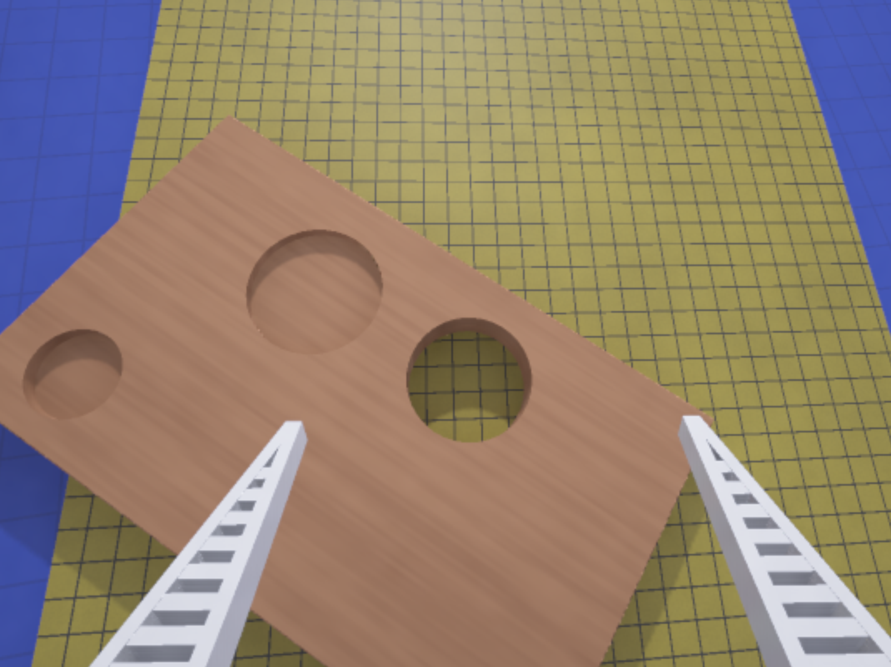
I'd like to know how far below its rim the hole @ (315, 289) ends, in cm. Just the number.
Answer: 0.4
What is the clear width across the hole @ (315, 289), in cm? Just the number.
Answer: 4.2
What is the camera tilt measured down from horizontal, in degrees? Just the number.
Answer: 75
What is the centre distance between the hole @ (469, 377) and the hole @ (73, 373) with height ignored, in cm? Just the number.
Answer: 11.4
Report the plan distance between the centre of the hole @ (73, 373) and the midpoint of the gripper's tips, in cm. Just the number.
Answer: 11.7
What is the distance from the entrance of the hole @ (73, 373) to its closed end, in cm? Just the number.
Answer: 0.5
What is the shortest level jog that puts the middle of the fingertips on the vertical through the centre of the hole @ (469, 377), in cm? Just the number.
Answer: 2.0
